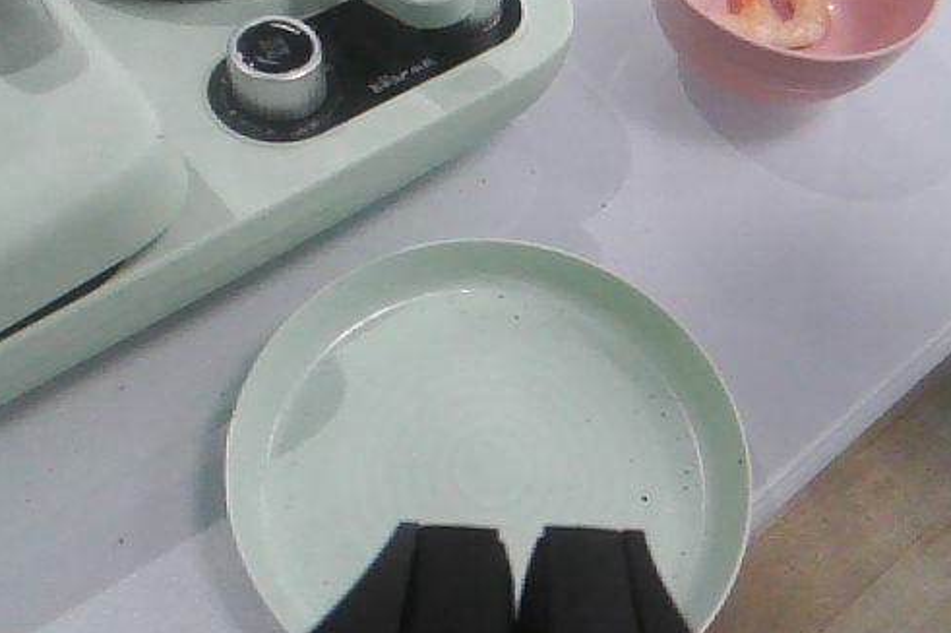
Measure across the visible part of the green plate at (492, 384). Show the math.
Real size ≈ 18.5 cm
Edge pixels: (228, 439), (742, 434)
Size in the image = √((742 − 228)² + (439 − 434)²) = 514 px
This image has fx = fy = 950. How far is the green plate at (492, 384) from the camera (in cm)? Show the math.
Depth = focal length × real size / size in the image = 950 × 18.5 / 514 = 34.2 cm
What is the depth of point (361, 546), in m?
0.331
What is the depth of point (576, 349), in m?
0.382
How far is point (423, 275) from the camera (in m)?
0.380
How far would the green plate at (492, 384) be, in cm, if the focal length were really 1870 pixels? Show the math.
Depth = focal length × real size / size in the image = 1870 × 18.5 / 514 = 67.3 cm
